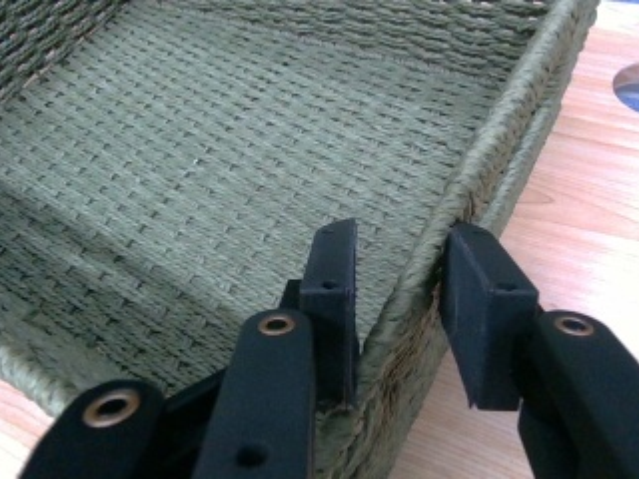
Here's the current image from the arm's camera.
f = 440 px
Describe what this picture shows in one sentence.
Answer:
A black two-fingered gripper is positioned around the rim of a woven grey-green basket on a light wood-grain surface.
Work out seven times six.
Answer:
42
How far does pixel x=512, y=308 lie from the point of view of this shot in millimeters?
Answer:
Approximately 72 mm.
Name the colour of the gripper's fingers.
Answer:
Black
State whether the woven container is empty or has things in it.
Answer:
The part of it in view is empty.
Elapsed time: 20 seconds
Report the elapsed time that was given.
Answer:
20 seconds
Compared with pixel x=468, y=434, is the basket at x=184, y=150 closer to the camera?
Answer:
No.
